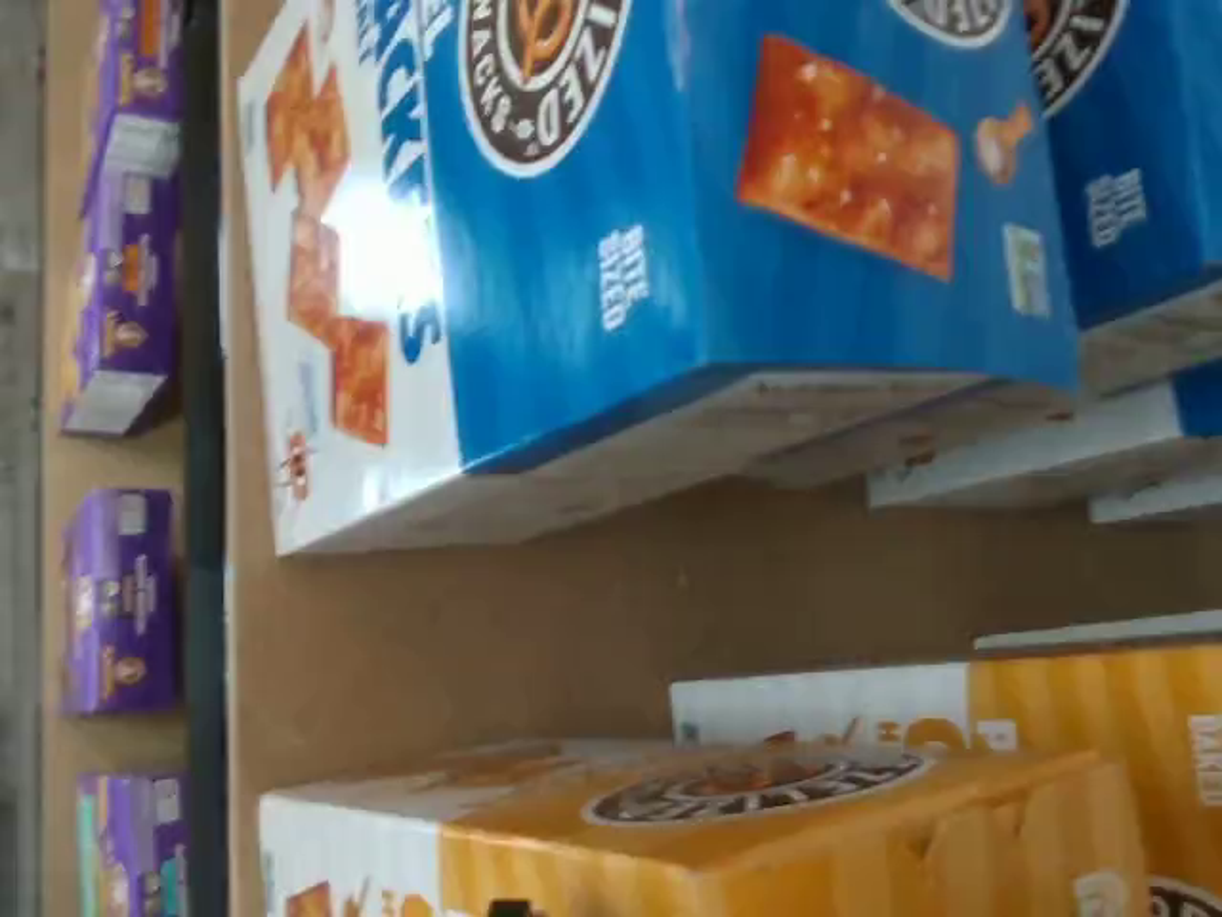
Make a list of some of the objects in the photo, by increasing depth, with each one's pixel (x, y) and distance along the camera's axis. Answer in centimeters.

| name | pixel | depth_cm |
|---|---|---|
| yellow snack box | [558, 828] | 16.7 |
| blue snack box | [518, 274] | 18.9 |
| yellow snack box | [1158, 709] | 22.3 |
| blue snack box | [1129, 88] | 22.5 |
| blue snack box | [1158, 430] | 33.7 |
| blue snack box | [1142, 495] | 47.9 |
| purple snack box | [132, 830] | 70.2 |
| purple snack box | [121, 656] | 71.3 |
| purple snack box | [121, 329] | 75.2 |
| purple snack box | [138, 98] | 78.9 |

